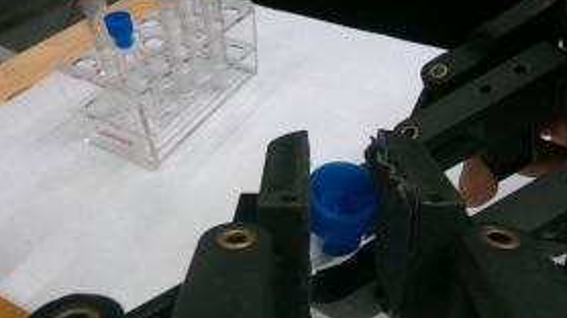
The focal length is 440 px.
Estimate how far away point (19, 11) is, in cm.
187.9
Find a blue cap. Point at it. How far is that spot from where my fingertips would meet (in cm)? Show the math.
Where the fingertips would meet: pixel (337, 185), depth ~ 11.4 cm
Blue cap: pixel (343, 184), depth ~ 11.2 cm
Forward = object depth - fingertip depth = 11.2 - 11.4 = -0.2 cm
Right of the fingertips ~ 0.1 cm
Down from the fingertips ~ 0.0 cm
Total distance = sqrt(forward**2 + right**2 + down**2) = sqrt((-0.2)**2 + 0.1**2 + 0.0**2) = 0.2 cm
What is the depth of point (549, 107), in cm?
12.9
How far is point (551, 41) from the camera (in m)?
0.132
